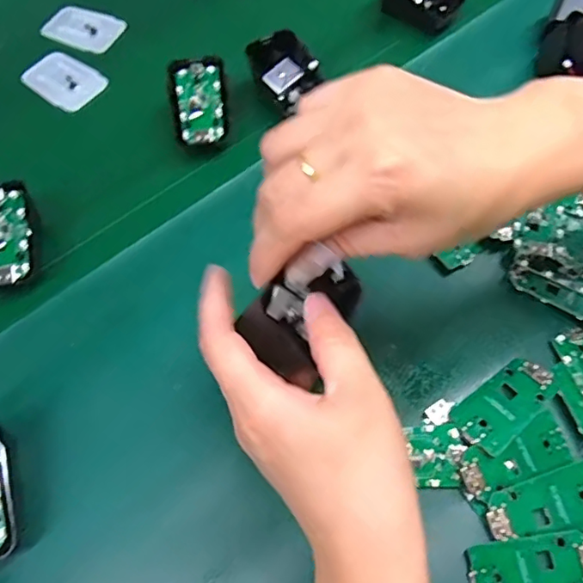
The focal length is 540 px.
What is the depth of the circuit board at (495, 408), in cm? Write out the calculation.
Edge pixels: (467, 443), (543, 367)
Actual size ≈ 6.0 cm
Size in pixels = √((543 − 467)² + (443 − 367)²) = 107 px
Depth = focal length × actual size / size in pixels = 540 × 6.0 / 107 = 30.3 cm
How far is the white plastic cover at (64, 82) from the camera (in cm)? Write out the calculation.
Edge pixels: (38, 61), (92, 100)
Actual size ≈ 5.6 cm
Size in pixels = √((92 − 38)² + (100 − 61)²) = 67 px
Depth = focal length × actual size / size in pixels = 540 × 5.6 / 67 = 45.1 cm
